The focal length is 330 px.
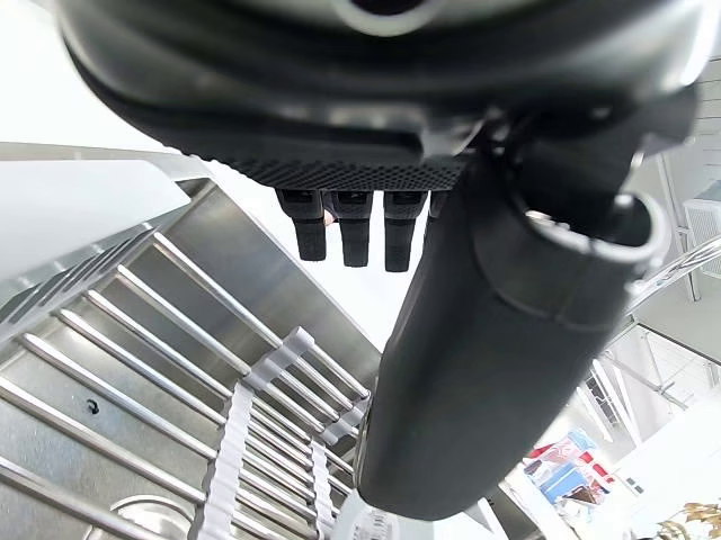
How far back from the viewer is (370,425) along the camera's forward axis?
0.266 ft

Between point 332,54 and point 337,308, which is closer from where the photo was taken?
point 332,54

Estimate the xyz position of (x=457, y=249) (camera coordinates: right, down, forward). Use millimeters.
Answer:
(12, -5, 49)

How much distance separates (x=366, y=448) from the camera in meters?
0.08

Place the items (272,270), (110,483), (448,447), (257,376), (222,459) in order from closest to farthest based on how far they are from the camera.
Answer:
1. (448,447)
2. (110,483)
3. (222,459)
4. (257,376)
5. (272,270)

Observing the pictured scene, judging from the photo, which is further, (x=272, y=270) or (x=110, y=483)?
(x=272, y=270)

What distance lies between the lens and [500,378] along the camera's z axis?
5.3 cm

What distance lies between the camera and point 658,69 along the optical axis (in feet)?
0.12

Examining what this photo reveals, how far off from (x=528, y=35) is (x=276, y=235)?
0.35m

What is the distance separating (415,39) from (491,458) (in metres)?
0.07

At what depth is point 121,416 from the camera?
18.1cm

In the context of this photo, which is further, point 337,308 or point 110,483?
point 337,308

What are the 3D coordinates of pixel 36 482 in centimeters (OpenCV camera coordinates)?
(-11.4, 6.6, 11.0)

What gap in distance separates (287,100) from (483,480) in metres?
0.08

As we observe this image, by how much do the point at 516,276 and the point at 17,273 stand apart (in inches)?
4.52

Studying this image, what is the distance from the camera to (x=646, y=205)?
0.05 metres

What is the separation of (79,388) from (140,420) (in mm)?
33

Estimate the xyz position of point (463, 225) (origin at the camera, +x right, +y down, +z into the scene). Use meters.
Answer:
(0.012, -0.009, 0.048)

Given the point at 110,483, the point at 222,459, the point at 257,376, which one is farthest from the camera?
the point at 257,376

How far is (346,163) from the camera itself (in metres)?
0.06

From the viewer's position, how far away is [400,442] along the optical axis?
2.68 inches

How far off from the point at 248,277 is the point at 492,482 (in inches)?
12.99

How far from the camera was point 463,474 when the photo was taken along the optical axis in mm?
70
